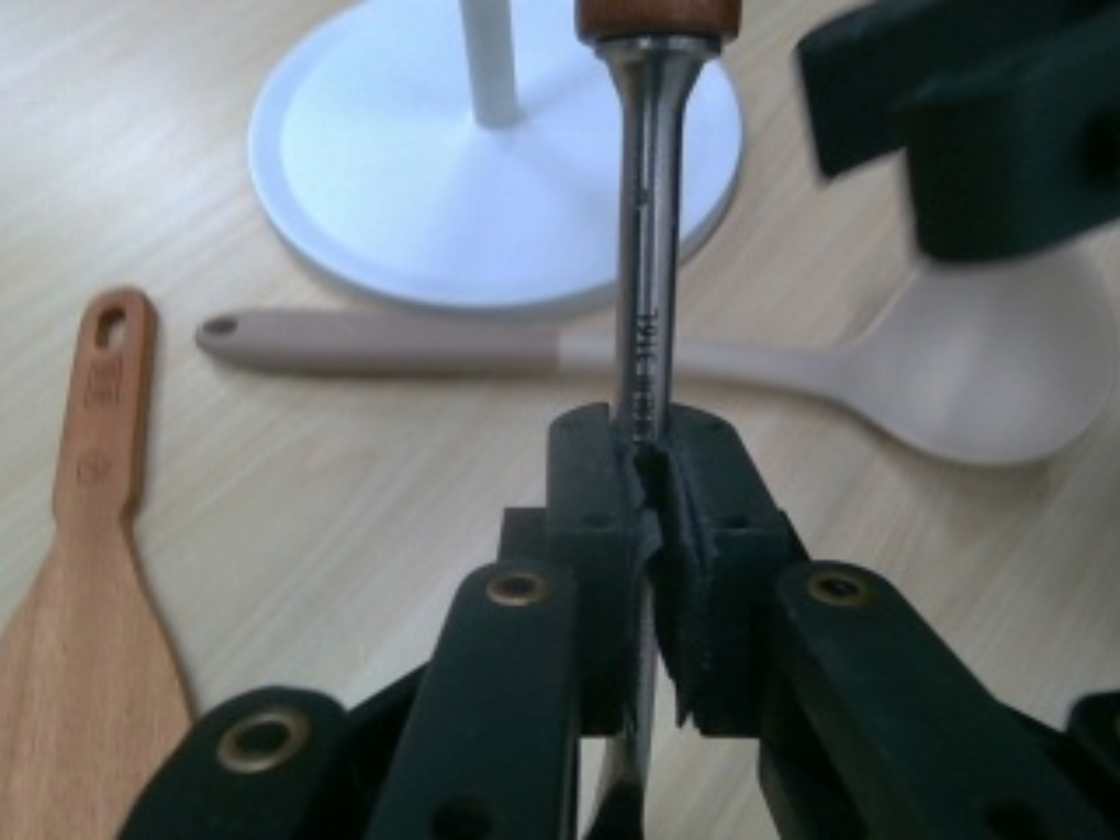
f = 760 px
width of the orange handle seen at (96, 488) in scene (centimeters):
2.8
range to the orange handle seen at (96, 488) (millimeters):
241
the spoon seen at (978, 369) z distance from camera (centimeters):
27.3
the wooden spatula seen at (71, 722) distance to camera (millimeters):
208
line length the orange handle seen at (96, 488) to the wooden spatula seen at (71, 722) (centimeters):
7.1
